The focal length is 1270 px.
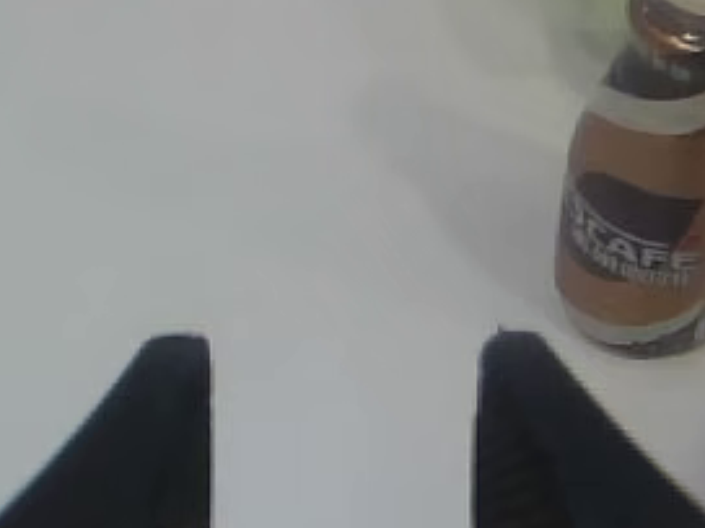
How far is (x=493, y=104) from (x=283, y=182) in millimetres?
87

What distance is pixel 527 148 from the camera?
475 millimetres

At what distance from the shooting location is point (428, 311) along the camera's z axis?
441mm

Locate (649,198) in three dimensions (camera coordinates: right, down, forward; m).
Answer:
(0.082, -0.019, 0.357)

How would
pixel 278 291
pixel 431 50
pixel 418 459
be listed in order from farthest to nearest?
pixel 431 50
pixel 278 291
pixel 418 459

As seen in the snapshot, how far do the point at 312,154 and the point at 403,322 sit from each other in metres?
0.080

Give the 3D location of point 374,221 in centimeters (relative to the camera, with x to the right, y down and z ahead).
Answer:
(0.8, -1.5, 46.2)

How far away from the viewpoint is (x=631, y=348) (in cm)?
42.0

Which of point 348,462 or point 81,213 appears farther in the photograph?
point 81,213

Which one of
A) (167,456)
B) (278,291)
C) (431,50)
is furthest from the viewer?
(431,50)

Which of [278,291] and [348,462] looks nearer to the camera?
[348,462]

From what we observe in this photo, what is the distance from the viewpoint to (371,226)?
46.1 cm

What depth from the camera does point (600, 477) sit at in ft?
0.308

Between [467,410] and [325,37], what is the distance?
0.173 metres

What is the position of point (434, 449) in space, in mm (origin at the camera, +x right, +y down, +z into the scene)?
(26, 57, 414)

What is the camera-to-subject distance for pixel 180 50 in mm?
512

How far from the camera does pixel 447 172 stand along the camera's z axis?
471mm

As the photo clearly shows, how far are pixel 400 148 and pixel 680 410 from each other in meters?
0.137

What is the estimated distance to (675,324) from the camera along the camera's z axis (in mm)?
404

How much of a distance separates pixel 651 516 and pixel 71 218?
15.83 inches

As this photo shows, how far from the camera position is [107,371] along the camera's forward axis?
0.435 m

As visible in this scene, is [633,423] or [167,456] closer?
[167,456]

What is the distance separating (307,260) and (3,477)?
0.403 ft
